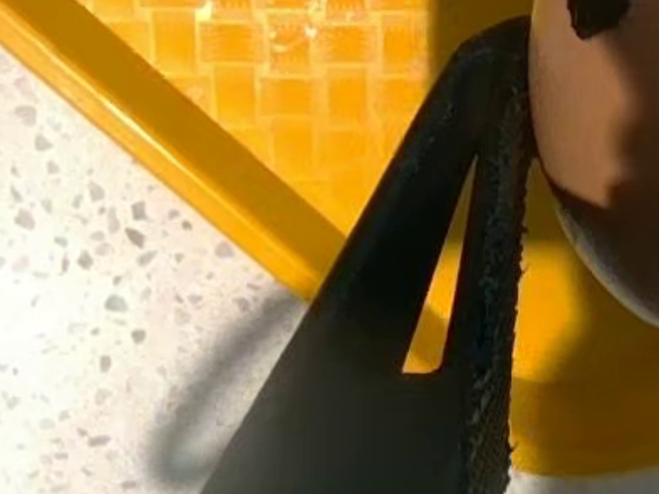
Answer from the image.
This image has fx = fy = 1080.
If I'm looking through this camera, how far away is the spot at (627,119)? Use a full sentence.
From the viewpoint of this photo, the spot at (627,119) is 9.1 cm away.
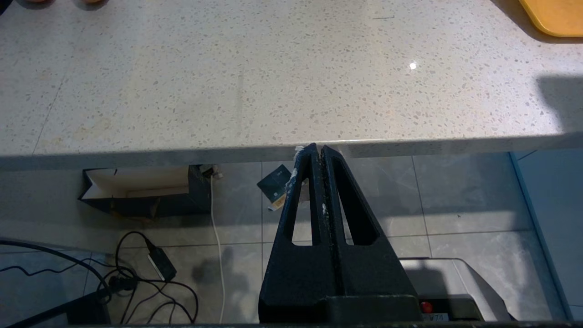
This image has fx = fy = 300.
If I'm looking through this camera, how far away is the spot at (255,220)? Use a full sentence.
From the viewpoint of this photo, the spot at (255,220) is 113.7 cm away.
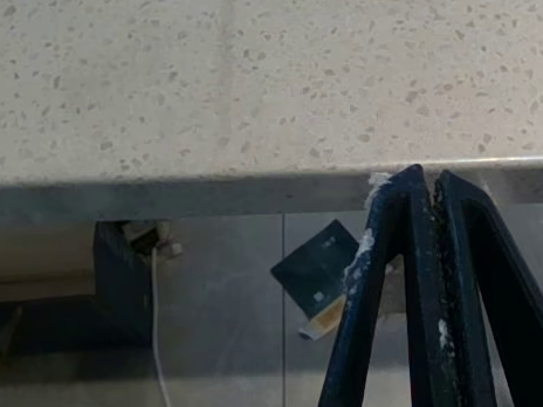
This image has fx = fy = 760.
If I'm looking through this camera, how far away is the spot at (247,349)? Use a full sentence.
From the viewpoint of this photo, the spot at (247,349) is 115.1 cm away.
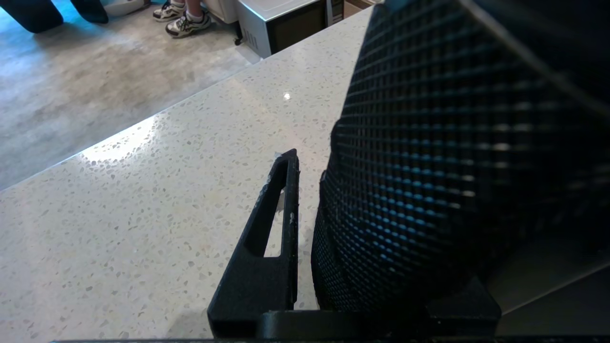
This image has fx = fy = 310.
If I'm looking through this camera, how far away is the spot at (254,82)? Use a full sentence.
From the viewpoint of this photo, the spot at (254,82) is 28.5 cm away.
